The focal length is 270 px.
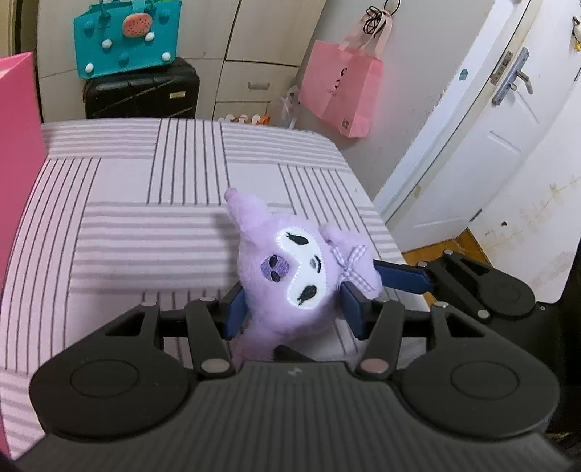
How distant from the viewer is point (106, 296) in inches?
5.41

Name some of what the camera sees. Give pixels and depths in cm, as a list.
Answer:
- purple plush toy (291, 269): 14.8 cm
- striped bed (145, 225): 18.1 cm

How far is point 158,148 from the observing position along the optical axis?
9.33 inches

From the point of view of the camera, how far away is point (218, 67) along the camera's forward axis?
34.26 inches

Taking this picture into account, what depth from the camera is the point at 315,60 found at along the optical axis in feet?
2.69

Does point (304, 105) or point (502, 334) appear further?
point (304, 105)

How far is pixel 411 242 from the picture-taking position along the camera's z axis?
117.6cm

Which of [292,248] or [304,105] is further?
[304,105]

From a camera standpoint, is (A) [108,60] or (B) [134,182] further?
(A) [108,60]

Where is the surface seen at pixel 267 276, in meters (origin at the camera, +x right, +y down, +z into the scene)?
(-0.014, 0.029, 0.147)

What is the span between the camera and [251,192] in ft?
0.79

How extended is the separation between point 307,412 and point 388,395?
0.02 metres

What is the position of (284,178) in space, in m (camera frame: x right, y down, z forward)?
(-0.009, -0.045, 0.268)

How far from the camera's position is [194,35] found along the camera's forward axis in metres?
0.72

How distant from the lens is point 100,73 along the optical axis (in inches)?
20.26

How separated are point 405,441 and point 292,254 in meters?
0.12

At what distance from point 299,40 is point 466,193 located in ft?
3.13

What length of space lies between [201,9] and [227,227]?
0.87 meters
